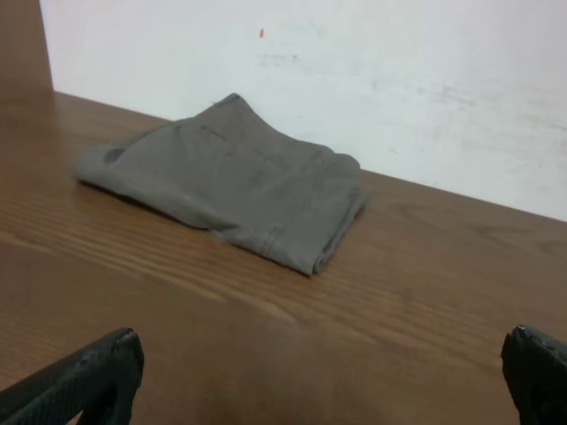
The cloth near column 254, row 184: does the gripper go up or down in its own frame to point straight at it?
down
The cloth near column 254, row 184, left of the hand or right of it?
left
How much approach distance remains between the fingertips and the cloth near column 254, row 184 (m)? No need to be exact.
0.34
